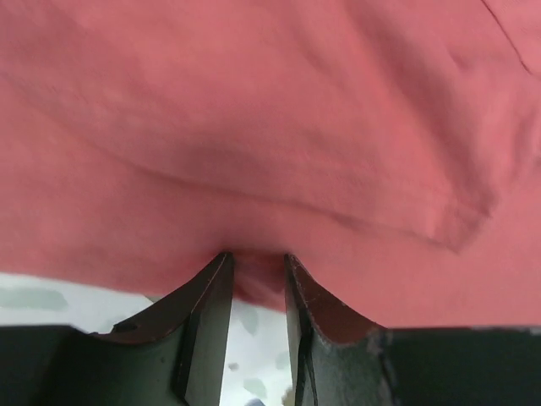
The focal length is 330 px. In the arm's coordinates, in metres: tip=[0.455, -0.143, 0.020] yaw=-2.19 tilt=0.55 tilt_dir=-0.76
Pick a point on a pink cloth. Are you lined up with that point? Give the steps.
Pink cloth: pixel (353, 135)
Spot straight below the gripper: (257, 259)
Error right in the image ~ 0.039 m
Error up in the image ~ 0.055 m
Image right, in the arm's axes = (cos(yaw), sin(yaw)) = (cos(-2.19), sin(-2.19)) = (-0.580, -0.814)
Image up, in the arm's axes = (-sin(yaw), cos(yaw)) = (0.814, -0.580)
Move = error right * image right + error up * image up = 0.039 * (-0.580, -0.814) + 0.055 * (0.814, -0.580) = (0.022, -0.064) m
New position = tip + move = (0.455, -0.143) + (0.022, -0.064) = (0.477, -0.207) m
Length of the move = sqrt(0.022**2 + (-0.064)**2) = 0.068 m
Lined up (within 0.02 m)? 0.068 >= 0.02, so no
